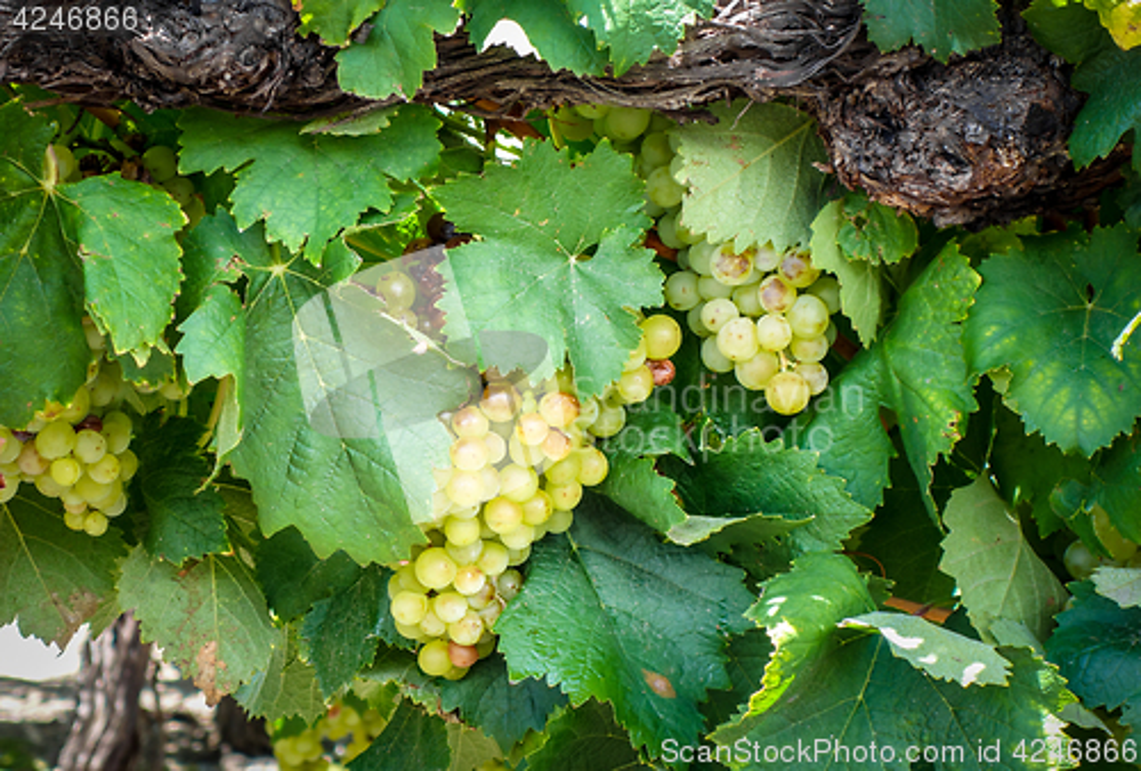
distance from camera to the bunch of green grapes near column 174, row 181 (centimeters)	52.3
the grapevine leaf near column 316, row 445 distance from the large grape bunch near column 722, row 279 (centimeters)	18.7
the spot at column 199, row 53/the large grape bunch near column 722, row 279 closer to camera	spot at column 199, row 53
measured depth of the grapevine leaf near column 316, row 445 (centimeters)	49.1
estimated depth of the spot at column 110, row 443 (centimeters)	54.0
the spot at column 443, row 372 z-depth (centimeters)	49.7
